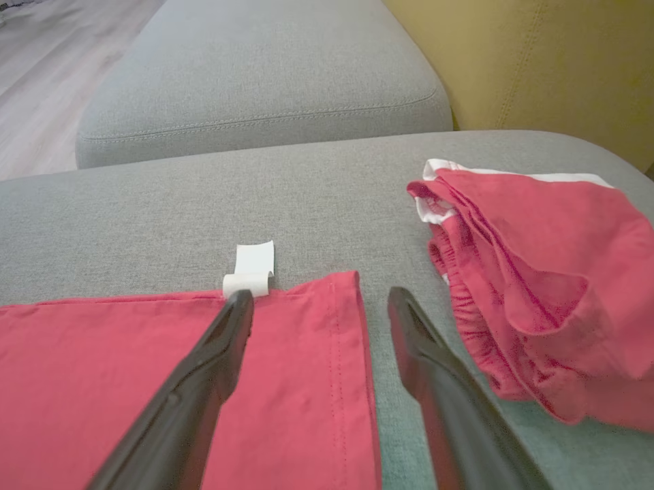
red hem (x, y): x=315, y=380
pixel x=5, y=53 compared to the yellow backrest at x=559, y=60, nearer: yellow backrest at x=559, y=60
camera-to-pixel x=167, y=346 distance (inches): 6.8
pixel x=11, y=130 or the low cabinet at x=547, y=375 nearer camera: not in frame
